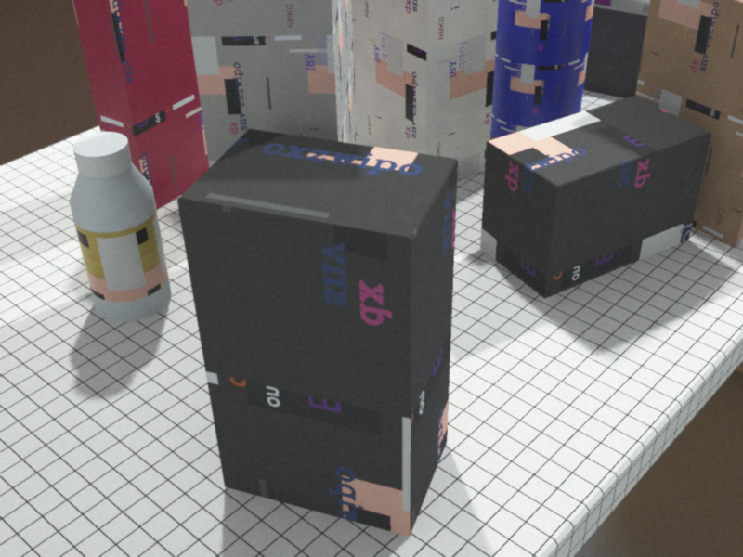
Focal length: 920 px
> Estimate, in the real 3D scene, the distance from the point at (407,72) to the box near (591,192). Answer in cm. Return JSON.
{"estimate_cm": 16.8}
> Estimate, in the real 3D scene, the distance from the bottle near (118,230) to the point at (332,343). Answer in cm. Return JSON.
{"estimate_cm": 20.5}
> Estimate, in the real 3D scene, the distance from the point at (266,408) to the point at (460,80). Answer in cm. Return JSON.
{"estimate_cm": 32.3}
> Estimate, in the real 3D scene, the distance from the point at (69,258) to the point at (576,102). Answer in cm. Return JSON.
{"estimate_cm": 38.9}
> Need the camera-distance difference: the point at (407,72) minus the bottle near (118,230). Answer in cm. Return JSON.
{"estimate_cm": 11.3}
> Report the depth value at the point at (332,343). Answer in cm. Return JSON.
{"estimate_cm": 36.9}
> I'd like the distance from the camera to the box near (591,192). Answer in cm. Return JSON.
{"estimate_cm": 53.8}
> Along the viewing direction, how far away is the point at (266,408) in cm? Return JSON.
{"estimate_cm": 40.5}
